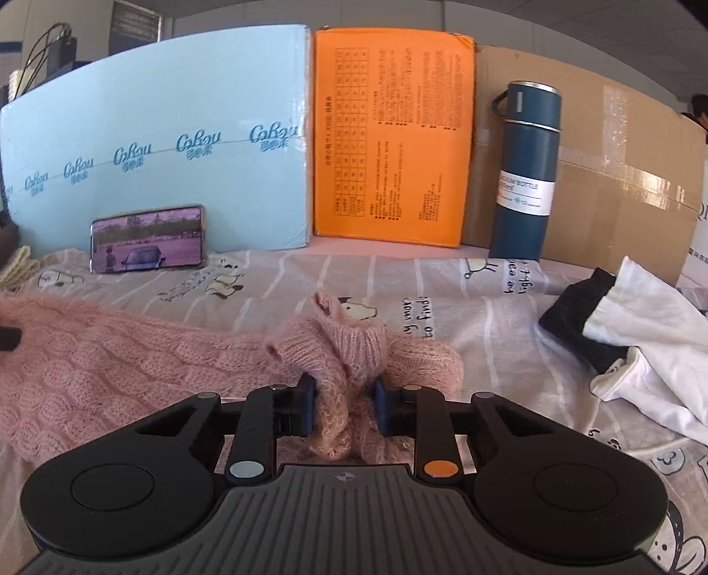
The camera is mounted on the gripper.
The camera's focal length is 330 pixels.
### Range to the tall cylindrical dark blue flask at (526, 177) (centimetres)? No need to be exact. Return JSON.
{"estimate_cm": 30}

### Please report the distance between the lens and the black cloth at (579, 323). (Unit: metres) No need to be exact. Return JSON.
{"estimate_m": 0.21}

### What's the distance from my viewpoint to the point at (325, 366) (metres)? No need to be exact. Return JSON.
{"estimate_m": 0.12}

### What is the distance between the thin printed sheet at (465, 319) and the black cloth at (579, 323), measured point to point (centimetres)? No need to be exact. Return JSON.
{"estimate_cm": 10}

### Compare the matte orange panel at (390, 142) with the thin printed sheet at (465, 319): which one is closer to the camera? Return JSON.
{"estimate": "thin printed sheet"}

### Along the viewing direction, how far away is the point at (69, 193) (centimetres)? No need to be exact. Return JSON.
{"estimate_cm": 31}

